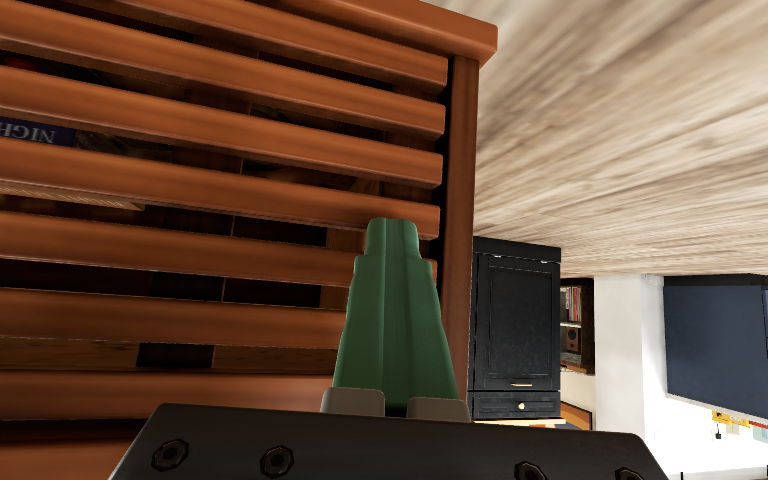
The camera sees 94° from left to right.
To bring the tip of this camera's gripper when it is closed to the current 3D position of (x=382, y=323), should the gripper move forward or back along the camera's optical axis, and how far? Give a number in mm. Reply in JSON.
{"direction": "back", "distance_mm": 71}

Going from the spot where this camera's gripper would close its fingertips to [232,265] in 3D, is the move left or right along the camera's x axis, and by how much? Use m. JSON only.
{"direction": "left", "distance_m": 0.070}

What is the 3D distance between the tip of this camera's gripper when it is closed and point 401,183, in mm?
42

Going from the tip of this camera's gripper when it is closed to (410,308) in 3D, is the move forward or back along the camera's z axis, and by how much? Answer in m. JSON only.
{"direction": "back", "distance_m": 0.065}

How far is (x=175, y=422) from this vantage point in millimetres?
56

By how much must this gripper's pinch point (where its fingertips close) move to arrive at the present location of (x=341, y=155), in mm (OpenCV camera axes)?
(-25, -40, 13)

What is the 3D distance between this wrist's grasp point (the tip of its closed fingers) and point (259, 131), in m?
0.08

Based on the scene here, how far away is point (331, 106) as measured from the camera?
18.3cm

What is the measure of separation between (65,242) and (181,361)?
0.07 m

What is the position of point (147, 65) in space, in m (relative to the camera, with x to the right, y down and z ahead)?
(-0.105, -0.077, 0.160)

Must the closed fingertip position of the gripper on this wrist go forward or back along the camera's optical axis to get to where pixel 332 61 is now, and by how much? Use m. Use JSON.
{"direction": "forward", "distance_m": 0.023}

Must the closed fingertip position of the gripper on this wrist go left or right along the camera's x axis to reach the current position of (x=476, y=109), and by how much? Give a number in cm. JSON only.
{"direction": "right", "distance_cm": 5.0}

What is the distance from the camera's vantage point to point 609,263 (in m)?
2.39

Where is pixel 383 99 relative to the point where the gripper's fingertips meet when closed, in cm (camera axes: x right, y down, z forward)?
(-0.4, -7.2, 2.3)

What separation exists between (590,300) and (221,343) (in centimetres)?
383.1

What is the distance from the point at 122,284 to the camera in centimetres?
56.9

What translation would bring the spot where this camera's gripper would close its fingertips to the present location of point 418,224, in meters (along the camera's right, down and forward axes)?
(0.015, -0.006, 0.020)

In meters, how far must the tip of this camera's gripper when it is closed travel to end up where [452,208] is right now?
0.05

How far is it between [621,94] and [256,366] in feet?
2.09

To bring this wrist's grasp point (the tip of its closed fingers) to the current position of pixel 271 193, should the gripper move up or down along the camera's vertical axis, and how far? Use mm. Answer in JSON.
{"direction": "up", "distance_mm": 19}
